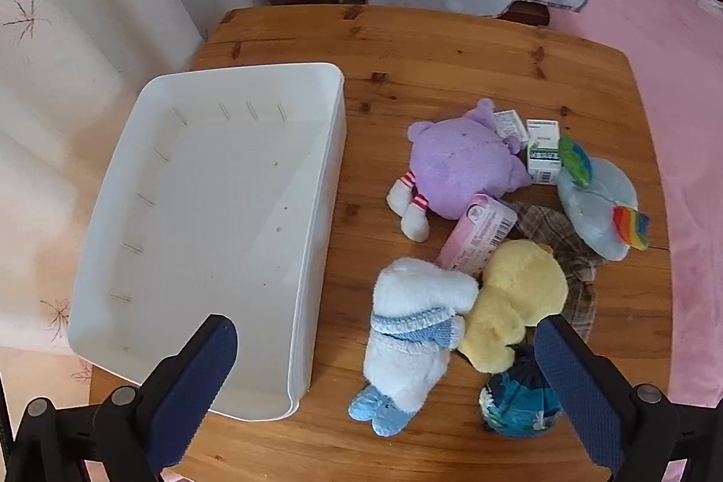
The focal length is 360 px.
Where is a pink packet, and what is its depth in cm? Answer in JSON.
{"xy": [486, 221], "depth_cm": 28.2}
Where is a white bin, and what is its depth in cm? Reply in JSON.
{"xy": [213, 213], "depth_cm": 35.7}
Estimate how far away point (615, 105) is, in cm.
38.5
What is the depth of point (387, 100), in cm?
39.9
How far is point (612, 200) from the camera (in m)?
0.256
